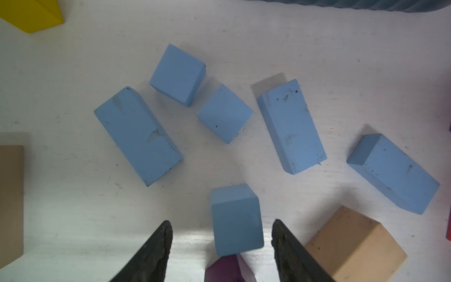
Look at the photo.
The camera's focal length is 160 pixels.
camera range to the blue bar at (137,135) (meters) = 0.11
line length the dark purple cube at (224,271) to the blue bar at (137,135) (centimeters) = 10
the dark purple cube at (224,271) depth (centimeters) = 11
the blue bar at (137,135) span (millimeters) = 60
